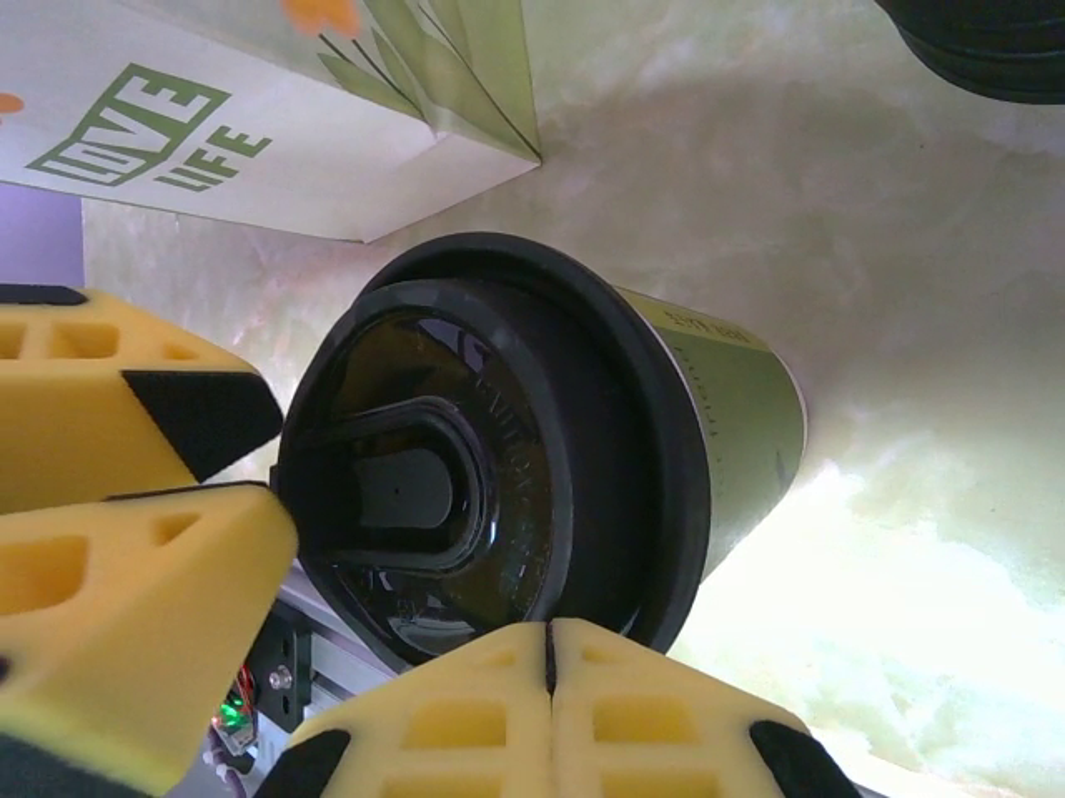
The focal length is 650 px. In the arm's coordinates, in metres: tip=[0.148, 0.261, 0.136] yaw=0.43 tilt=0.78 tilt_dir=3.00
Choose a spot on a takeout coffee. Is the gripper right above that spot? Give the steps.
Takeout coffee: pixel (549, 449)
Where the gripper would land: (822, 503)
Offset right in the image ≈ 0.001 m
Offset up in the image ≈ 0.029 m
Image right, in the arm's axes = (cos(yaw), sin(yaw)) = (cos(0.43), sin(0.43)) = (0.909, 0.417)
Image up, in the arm's axes = (-sin(yaw), cos(yaw)) = (-0.417, 0.909)
Move = offset right × image right + offset up × image up = 0.001 × (0.909, 0.417) + 0.029 × (-0.417, 0.909) = (-0.011, 0.027) m
New position = tip + move = (0.148, 0.261) + (-0.011, 0.027) = (0.137, 0.288) m
Distance to move = √((-0.011)² + 0.027²) = 0.029 m
Lined up (within 0.02 m)? 0.029 ≥ 0.02, so no
